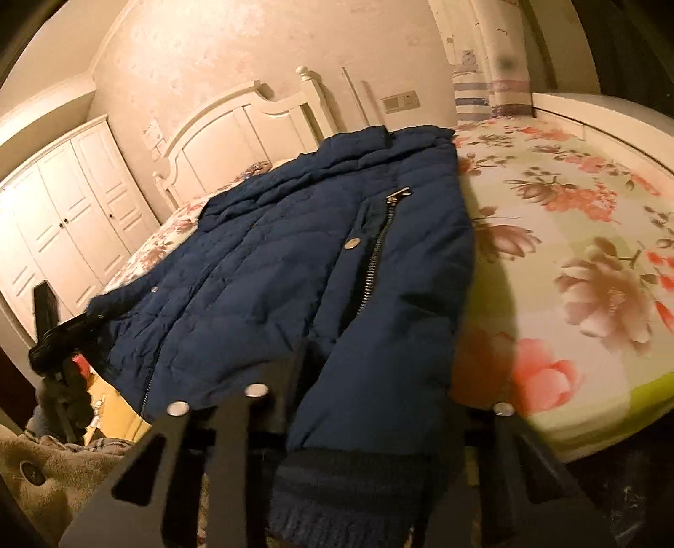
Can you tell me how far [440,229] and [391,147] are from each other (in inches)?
10.03

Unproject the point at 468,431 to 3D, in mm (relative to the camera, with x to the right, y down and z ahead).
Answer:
(40, 47, 64)

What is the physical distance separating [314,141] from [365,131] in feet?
3.150

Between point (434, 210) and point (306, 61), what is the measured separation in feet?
4.412

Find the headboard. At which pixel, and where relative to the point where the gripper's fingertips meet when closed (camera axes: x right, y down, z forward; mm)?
(236, 127), offset (-612, -941, 1137)

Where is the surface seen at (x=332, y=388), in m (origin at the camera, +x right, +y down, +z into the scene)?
(-0.002, 0.038, 0.085)

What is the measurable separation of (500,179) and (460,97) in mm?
815

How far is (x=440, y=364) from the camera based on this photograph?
0.090 metres

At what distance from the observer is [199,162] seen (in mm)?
1483

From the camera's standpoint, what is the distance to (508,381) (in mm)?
96

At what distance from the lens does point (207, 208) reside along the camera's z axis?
0.511 meters

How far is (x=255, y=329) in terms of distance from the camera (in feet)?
0.529

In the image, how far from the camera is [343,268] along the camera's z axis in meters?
0.181

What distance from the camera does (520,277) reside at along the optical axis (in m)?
0.135

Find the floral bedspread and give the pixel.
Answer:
(590, 236)

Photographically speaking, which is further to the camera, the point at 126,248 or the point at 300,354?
the point at 126,248

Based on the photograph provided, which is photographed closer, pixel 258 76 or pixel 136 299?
pixel 136 299

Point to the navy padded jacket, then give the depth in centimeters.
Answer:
[295,270], 19.7 centimeters

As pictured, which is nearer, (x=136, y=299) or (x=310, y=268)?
(x=310, y=268)

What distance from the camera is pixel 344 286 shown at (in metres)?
0.166

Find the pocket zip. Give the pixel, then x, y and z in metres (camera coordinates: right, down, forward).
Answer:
[375,253], at (0.026, -0.019, 0.185)
